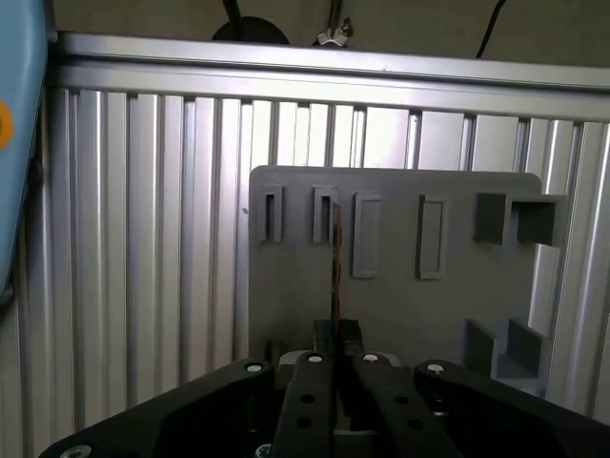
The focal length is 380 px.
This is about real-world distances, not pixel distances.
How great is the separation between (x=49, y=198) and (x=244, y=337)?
173 mm

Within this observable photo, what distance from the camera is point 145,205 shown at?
270 millimetres

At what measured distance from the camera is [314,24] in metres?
1.008

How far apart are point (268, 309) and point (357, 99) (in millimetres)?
162

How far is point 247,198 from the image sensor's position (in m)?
0.270

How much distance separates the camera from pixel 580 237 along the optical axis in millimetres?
278

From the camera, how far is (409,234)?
26.7 cm

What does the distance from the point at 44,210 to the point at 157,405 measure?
24.0 centimetres

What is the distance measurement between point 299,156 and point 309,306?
0.352ft

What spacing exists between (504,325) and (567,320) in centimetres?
5.3

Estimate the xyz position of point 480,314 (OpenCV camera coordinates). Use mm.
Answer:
(129, 60, 277)

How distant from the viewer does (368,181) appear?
261 millimetres

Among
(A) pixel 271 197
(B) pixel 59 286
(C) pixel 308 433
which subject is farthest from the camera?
(B) pixel 59 286

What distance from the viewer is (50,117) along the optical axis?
261 mm

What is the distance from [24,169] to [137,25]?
98.2 centimetres

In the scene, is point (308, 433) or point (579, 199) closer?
point (308, 433)

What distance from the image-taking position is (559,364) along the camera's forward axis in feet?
0.949

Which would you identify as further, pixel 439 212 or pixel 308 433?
pixel 439 212

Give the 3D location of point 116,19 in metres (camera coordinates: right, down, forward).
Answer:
(-0.512, -0.578, 1.010)

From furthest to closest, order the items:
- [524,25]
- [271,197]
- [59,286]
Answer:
[524,25], [59,286], [271,197]

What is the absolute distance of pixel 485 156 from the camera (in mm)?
269

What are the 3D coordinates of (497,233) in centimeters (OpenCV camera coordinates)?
(12.2, 0.0, 24.0)

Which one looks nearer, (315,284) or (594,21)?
(315,284)
